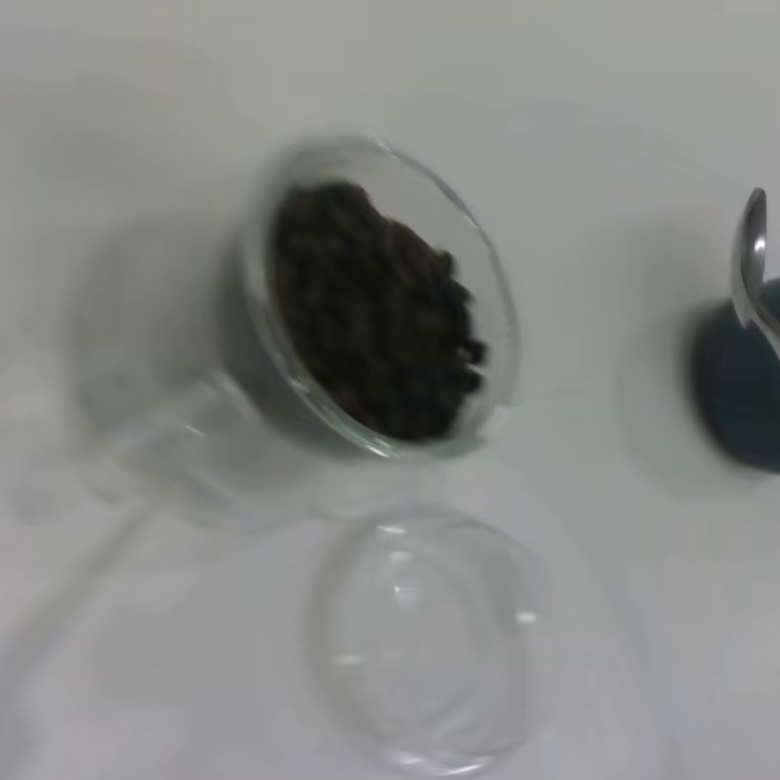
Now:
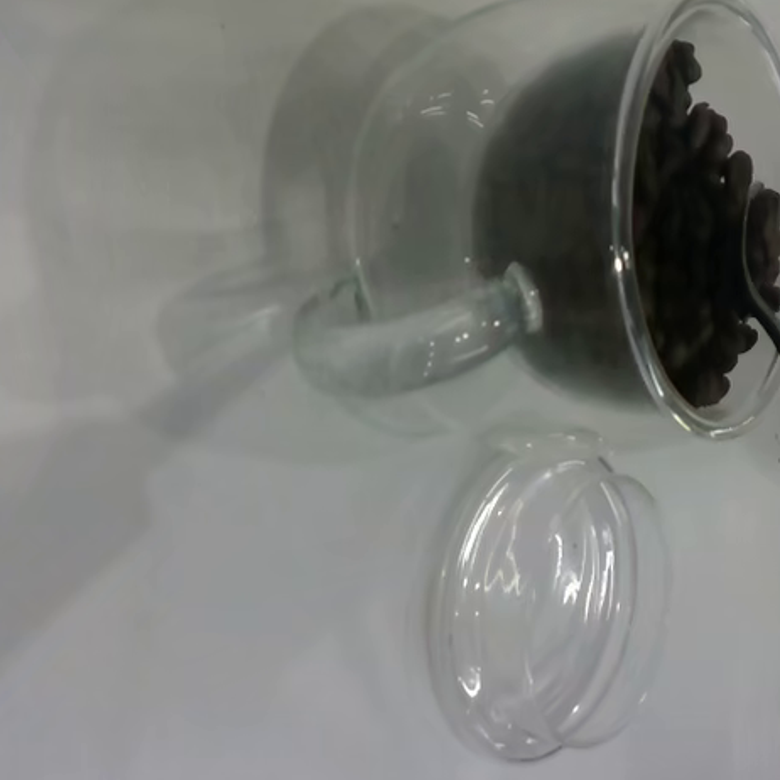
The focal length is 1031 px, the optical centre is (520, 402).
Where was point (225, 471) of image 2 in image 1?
[81, 588]
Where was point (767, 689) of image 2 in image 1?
[741, 687]
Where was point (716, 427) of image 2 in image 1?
[436, 450]
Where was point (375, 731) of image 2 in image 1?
[281, 775]
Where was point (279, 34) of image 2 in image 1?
[57, 260]
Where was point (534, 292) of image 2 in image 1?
[223, 387]
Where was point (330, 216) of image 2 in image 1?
[133, 378]
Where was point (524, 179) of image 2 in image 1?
[211, 309]
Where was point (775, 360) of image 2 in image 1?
[499, 387]
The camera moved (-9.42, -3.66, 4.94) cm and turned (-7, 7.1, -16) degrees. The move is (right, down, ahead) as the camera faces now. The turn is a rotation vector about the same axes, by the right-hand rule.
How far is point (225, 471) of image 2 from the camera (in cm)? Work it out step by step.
Match in image 1: (81, 588)
Lens distortion: small
Corrected for the turn = (81, 588) rotated by (7, -7.1, 16) degrees = (-93, 316)
Disparity in x = -93 - 225 = -318 px
Pixels from centre = -93 - 520 = -613 px
Depth = (focal length * move right - pixels from centre * move ahead) / disparity = (1031 * (-9.42) - (-613) * 4.94) / (-318) = (-9712.02 - (-3028.22)) / (-318) = -6683.8 / (-318) = 21.0 cm
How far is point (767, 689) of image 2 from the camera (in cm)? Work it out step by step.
Match in image 1: (741, 687)
Lens distortion: small
Corrected for the turn = (741, 687) rotated by (7, -7.1, 16) degrees = (542, 584)
Disparity in x = 542 - 767 = -225 px
Pixels from centre = 542 - 520 = 22 px
Depth = (focal length * move right - pixels from centre * move ahead) / disparity = (1031 * (-9.42) - 22 * 4.94) / (-225) = (-9712.02 - 108.68) / (-225) = -9820.7 / (-225) = 43.6 cm
